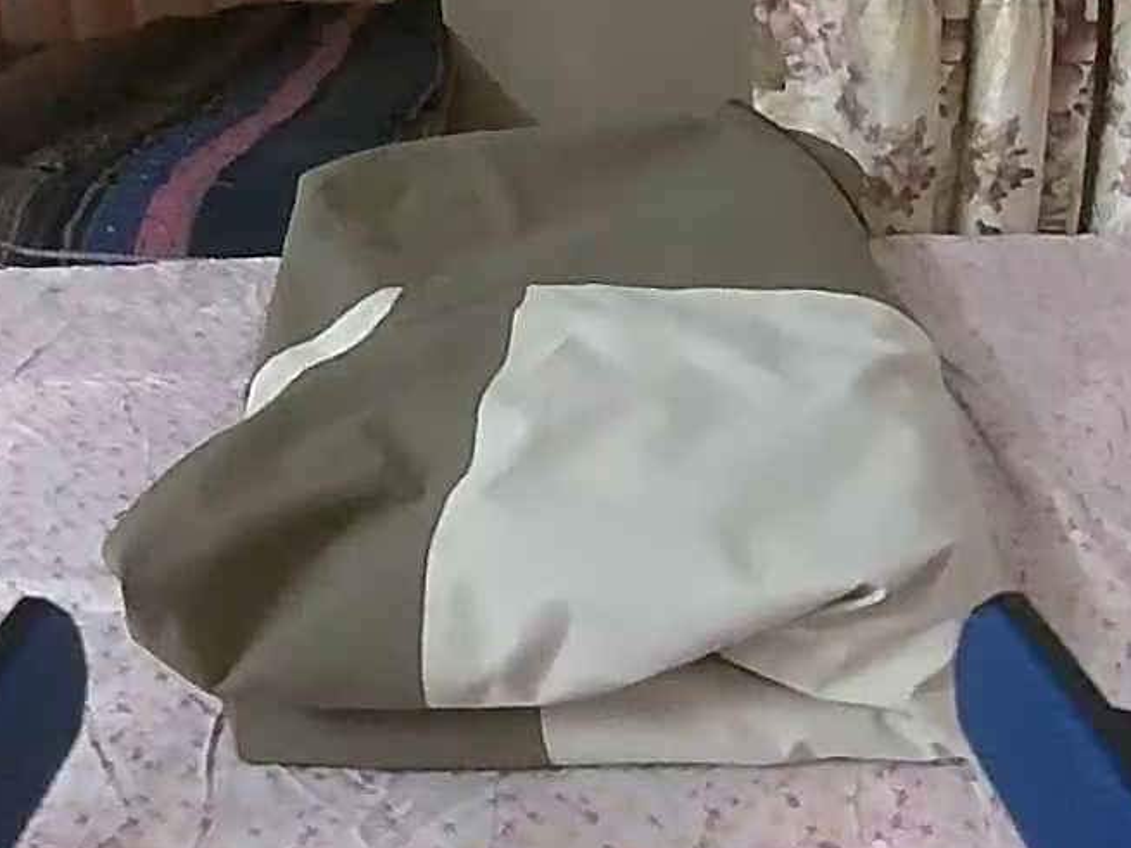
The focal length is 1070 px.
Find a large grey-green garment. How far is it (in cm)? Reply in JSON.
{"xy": [594, 460], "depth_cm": 29.1}
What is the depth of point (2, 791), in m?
0.09
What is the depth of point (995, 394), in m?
0.46
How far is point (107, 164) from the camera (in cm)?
164.6
